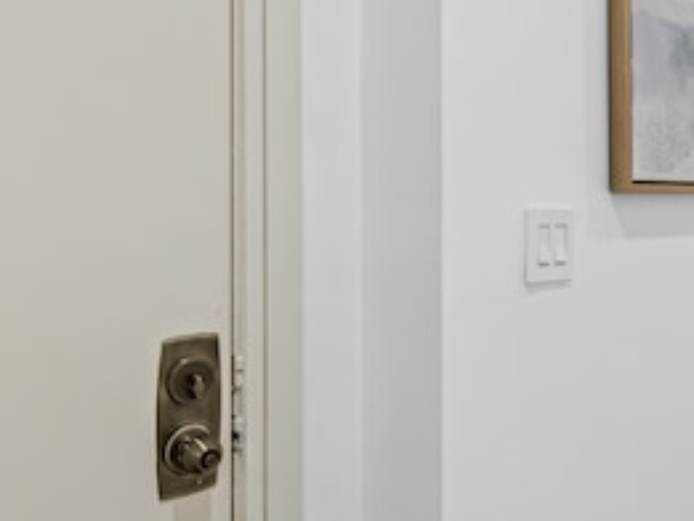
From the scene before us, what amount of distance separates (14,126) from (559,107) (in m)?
0.75

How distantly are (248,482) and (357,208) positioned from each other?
0.38m

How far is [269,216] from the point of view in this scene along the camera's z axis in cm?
105

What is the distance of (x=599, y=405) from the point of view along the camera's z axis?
1.32 metres

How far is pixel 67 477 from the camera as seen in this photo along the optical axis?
0.95 m

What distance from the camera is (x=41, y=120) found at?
2.95ft

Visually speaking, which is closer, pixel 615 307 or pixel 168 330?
pixel 168 330

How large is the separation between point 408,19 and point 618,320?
25.5 inches

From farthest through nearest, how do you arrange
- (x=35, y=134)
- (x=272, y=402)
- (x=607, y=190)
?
(x=607, y=190) → (x=272, y=402) → (x=35, y=134)

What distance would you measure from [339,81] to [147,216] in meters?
0.33

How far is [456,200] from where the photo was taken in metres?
1.07

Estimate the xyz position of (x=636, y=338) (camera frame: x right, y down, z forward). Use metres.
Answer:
(0.53, 0.15, 1.38)

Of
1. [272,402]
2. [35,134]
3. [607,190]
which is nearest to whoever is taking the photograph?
[35,134]

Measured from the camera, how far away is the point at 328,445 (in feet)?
3.75

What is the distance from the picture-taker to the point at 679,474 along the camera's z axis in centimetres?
150

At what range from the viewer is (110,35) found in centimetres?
93

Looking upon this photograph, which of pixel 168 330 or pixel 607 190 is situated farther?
pixel 607 190

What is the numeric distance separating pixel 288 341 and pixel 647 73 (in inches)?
30.9

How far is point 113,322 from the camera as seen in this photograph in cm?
96

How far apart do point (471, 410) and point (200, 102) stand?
544mm

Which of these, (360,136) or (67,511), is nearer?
(67,511)

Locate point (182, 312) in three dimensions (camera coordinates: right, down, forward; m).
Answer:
(-0.18, 0.06, 1.01)

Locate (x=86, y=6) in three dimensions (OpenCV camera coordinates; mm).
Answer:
(-270, -277, 917)
